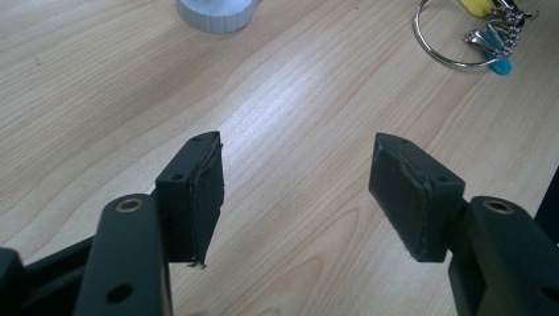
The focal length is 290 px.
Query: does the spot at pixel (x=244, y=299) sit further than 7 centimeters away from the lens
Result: Yes.
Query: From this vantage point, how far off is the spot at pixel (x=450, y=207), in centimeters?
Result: 7.7
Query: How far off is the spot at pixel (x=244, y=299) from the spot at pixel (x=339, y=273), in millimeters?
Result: 56
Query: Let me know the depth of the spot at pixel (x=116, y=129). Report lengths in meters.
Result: 0.174
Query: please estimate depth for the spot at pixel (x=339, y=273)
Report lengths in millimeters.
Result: 167
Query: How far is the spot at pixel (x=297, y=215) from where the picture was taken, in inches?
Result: 6.9
